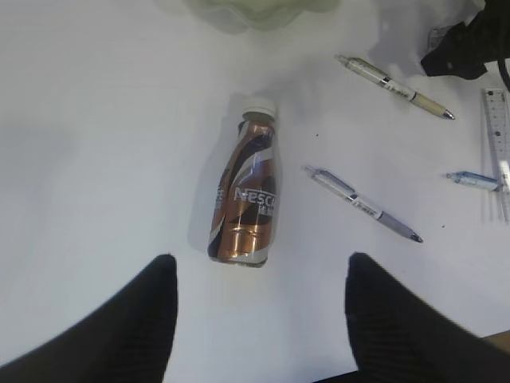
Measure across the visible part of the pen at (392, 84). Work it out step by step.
Physical span ≈ 14.9 cm
Edge pixels: (338, 55), (454, 118)
Span in pixels = √((454 - 338)² + (118 - 55)²) = 132 px
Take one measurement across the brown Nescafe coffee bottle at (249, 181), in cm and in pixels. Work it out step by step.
Physical span ≈ 5.2 cm
Edge pixels: (221, 176), (275, 186)
Span in pixels = √((275 - 221)² + (186 - 176)²) = 55 px
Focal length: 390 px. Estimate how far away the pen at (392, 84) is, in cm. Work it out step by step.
Distance = focal length · physical span / span in pixels = 390 · 14.9 / 132 = 44.0 cm
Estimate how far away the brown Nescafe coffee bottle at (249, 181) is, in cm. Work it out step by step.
Distance = focal length · physical span / span in pixels = 390 · 5.2 / 55 = 36.9 cm
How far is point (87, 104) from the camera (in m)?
0.40
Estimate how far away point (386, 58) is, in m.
0.45
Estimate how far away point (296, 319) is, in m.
0.40
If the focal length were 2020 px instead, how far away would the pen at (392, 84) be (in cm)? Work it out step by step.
Distance = focal length · physical span / span in pixels = 2020 · 14.9 / 132 = 228.0 cm
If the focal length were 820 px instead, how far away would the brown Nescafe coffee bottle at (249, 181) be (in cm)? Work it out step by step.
Distance = focal length · physical span / span in pixels = 820 · 5.2 / 55 = 77.5 cm
